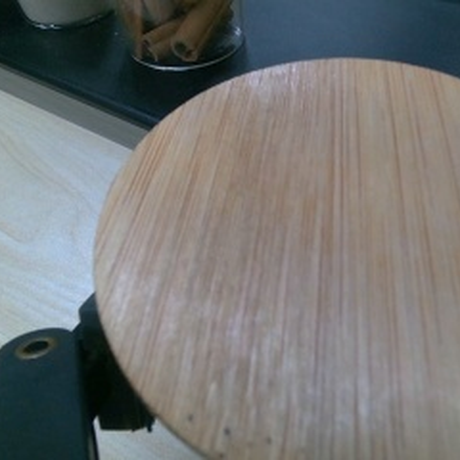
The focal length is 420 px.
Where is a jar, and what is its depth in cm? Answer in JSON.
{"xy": [184, 33], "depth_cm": 20.2}
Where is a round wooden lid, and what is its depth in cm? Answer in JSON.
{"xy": [368, 282], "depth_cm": 6.2}
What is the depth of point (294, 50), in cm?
22.4
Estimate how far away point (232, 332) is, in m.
0.058
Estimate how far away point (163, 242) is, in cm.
6.7
